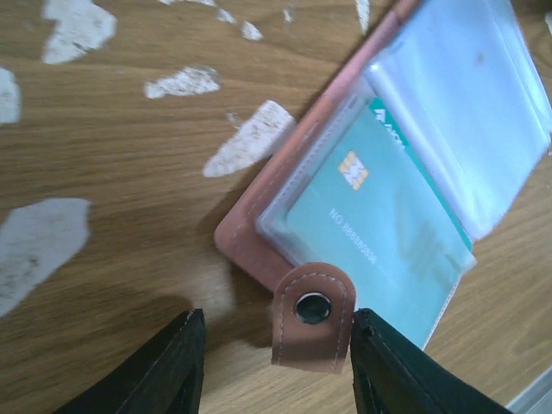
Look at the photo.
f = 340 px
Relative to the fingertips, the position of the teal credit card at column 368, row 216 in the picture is higher.
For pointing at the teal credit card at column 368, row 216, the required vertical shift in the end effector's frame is up.
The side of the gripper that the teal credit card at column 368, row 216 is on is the right.
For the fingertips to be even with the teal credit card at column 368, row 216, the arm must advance 0.03 meters.
